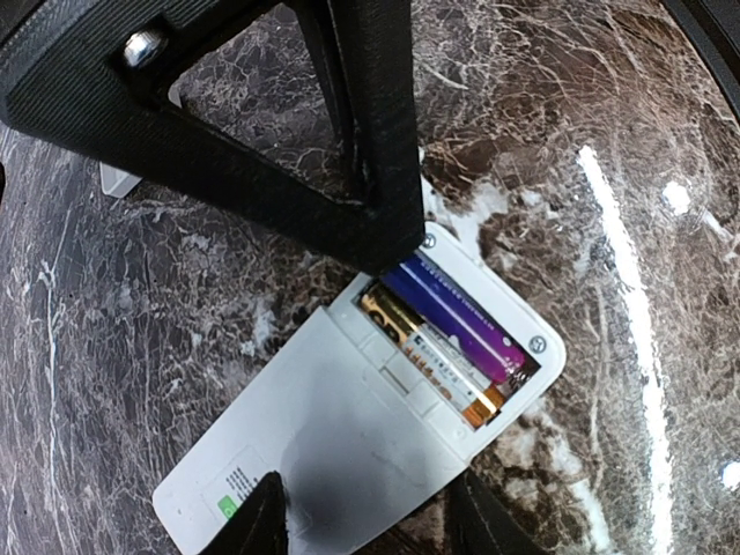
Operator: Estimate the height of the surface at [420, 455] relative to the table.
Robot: Its height is 1.6 cm.
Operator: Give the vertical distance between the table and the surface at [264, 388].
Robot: Its height is 1.6 cm.
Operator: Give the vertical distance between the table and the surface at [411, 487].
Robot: Its height is 1.6 cm.
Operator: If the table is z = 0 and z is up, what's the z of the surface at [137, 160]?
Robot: Its height is 7.7 cm.
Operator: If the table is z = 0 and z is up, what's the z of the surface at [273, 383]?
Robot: It's 1.6 cm up.
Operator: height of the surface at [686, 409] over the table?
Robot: It's 0.0 cm up.
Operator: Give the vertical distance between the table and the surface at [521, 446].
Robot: Its height is 0.0 cm.
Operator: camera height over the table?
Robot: It's 10.6 cm up.
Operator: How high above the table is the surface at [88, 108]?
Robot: Its height is 8.7 cm.
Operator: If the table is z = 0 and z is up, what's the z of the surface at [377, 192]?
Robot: It's 4.0 cm up.
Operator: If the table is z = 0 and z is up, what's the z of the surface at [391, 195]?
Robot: It's 3.9 cm up.
